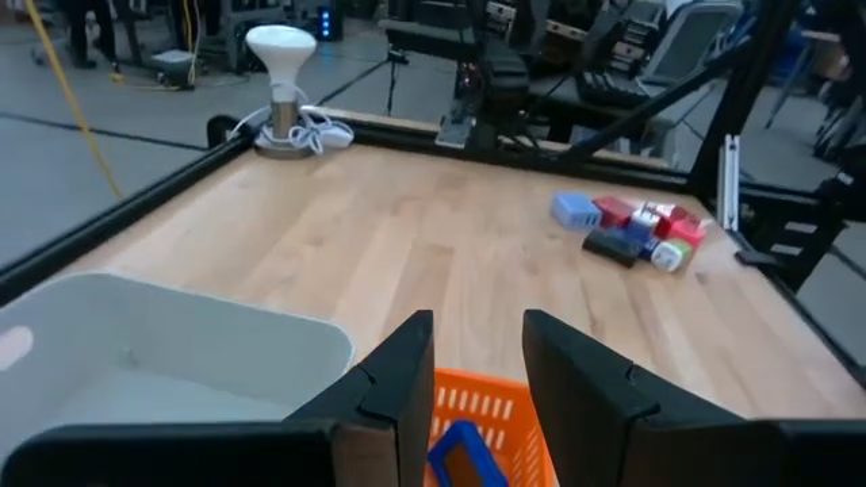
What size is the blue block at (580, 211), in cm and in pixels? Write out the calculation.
Real size ≈ 6.0 cm
Edge pixels: (552, 211), (600, 211)
Apparent size = 600 - 552 = 48 px
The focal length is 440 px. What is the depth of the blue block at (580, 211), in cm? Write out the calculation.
Depth = focal length · real size / apparent size = 440 · 6.0 / 48 = 55.0 cm
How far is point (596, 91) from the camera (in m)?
0.895
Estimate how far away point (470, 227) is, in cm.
54.5
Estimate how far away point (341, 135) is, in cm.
70.4
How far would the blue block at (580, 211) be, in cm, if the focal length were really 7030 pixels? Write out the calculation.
Depth = focal length · real size / apparent size = 7030 · 6.0 / 48 = 878.8 cm
